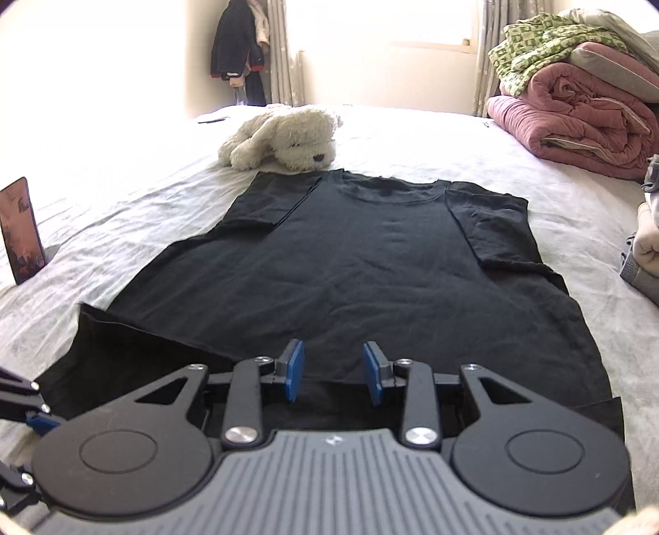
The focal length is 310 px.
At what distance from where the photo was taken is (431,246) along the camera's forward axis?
30.6cm

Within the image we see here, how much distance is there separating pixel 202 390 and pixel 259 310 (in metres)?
0.17

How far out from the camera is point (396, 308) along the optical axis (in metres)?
0.23

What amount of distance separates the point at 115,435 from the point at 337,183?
17.35 inches

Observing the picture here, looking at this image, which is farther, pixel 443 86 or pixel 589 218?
pixel 443 86

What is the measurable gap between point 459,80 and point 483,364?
2441 millimetres

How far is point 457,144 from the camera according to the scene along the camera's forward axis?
0.69 metres

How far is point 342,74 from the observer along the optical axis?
215.0cm

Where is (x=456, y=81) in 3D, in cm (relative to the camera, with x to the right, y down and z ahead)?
(95.8, -147.3, 187.7)

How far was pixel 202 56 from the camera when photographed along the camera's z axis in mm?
1863

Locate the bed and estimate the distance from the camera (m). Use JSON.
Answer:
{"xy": [123, 197], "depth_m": 0.504}

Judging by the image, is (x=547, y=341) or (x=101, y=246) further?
(x=101, y=246)

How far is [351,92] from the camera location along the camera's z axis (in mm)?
2215

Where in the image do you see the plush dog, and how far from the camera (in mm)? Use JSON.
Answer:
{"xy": [284, 139], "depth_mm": 507}

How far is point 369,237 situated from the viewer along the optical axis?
326 millimetres

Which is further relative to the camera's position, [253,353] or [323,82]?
[323,82]

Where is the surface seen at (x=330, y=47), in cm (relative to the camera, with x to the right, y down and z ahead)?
(-1.2, -186.6, 203.7)

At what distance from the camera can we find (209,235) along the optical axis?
34.2 centimetres

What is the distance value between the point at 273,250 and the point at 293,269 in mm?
43
